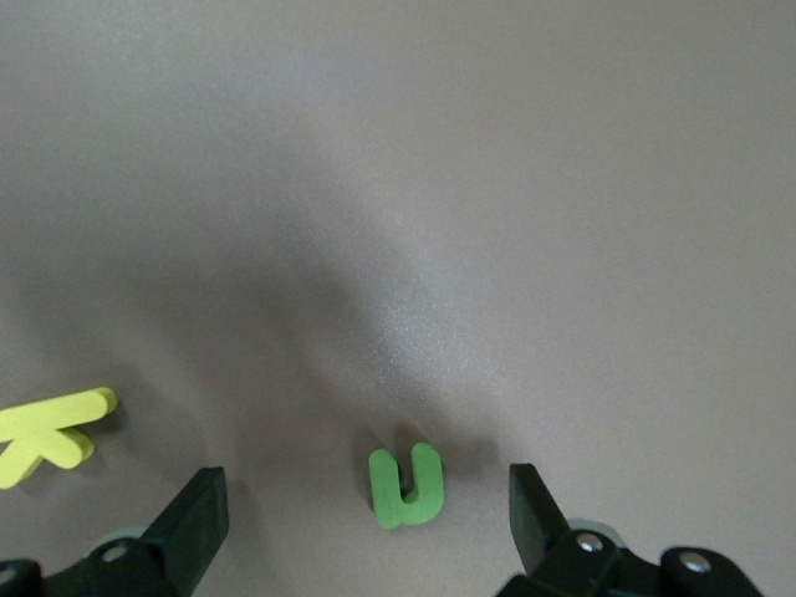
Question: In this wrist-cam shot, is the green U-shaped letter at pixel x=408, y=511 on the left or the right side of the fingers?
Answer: right

